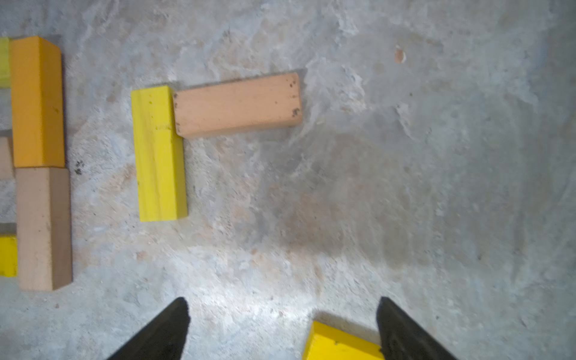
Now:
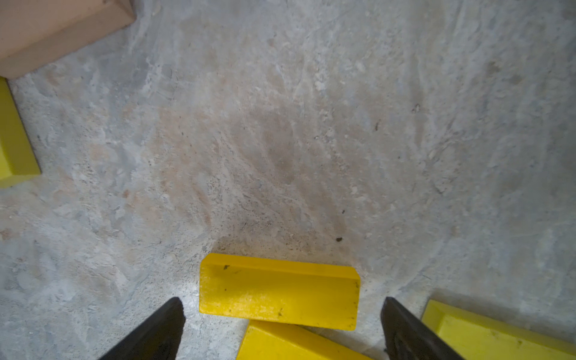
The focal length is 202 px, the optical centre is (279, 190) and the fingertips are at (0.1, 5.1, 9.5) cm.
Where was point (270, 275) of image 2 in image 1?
out of view
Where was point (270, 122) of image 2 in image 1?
[391, 229]
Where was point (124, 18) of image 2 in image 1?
[295, 122]
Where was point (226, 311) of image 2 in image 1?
out of view
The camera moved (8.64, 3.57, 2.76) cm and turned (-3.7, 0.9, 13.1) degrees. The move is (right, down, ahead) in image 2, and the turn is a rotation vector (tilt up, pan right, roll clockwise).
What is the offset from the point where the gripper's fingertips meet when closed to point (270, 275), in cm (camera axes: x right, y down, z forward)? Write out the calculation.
Match in image 1: out of view, so can't triangulate
Depth by eye: about 11.5 cm
Right of the camera: about -0.5 cm
Down from the camera: about 4.5 cm
From the fingertips = (right, down, depth) - fingertips = (-0.5, 4.5, 11.5) - (0.1, 5.1, 9.5) = (-0.6, -0.6, 2.0) cm
Between the fingers? no
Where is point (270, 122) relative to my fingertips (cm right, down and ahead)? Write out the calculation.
Match in image 1: (391, 229)
Lens distortion: small
With the camera's turn undone = (391, 229) rotated by (3.7, -0.9, -13.1) degrees = (391, 190)
Parallax in x = 391 - 270 = 121 px
Pixels from centre = 391 - 279 = 112 px
Depth = (focal length * move right - pixels from centre * move ahead) / parallax = (202 * 8.64 - 112 * 2.76) / 121 = (1745.28 - 309.12) / 121 = 1436.16 / 121 = 11.9 cm
Right of the camera: about -0.5 cm
Down from the camera: about -3.8 cm
From the fingertips = (right, down, depth) - fingertips = (-0.5, -3.8, 11.9) - (0.1, 5.1, 9.5) = (-0.6, -8.9, 2.4) cm
Between the fingers? no
